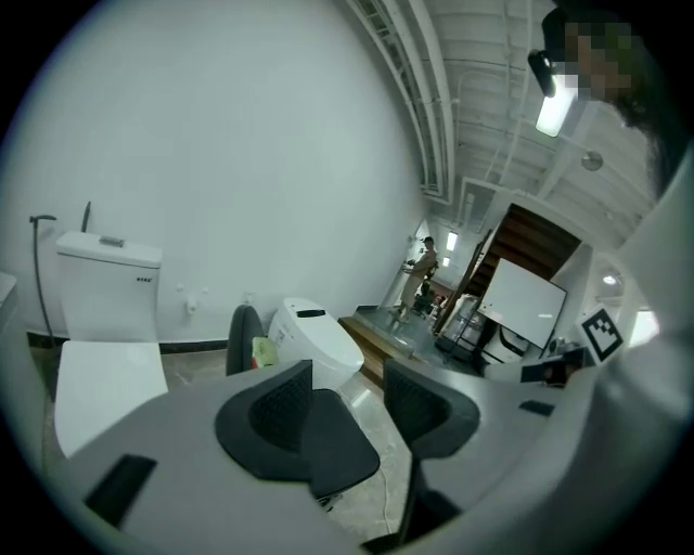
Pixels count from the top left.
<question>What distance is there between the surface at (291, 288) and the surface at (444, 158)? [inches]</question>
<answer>90.4 in</answer>
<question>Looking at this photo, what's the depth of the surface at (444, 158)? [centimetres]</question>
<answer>159.2 cm</answer>
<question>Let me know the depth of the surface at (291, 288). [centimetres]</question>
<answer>128.8 cm</answer>
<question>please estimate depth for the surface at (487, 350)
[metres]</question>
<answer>2.192 m</answer>
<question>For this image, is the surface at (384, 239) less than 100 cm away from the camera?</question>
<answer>no</answer>
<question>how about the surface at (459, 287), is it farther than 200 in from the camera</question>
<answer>no</answer>
